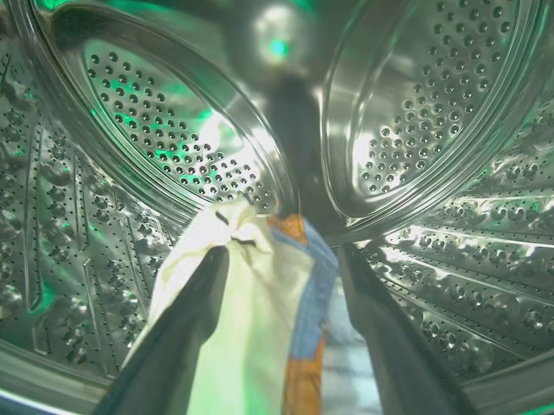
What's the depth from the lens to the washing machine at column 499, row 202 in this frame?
10.3 inches.

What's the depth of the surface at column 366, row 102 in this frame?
11.9 inches.

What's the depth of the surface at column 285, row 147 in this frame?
13.1 inches.

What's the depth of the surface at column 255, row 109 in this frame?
12.4 inches.

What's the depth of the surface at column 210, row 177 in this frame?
15.1 inches.

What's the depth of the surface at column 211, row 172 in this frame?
15.0 inches.

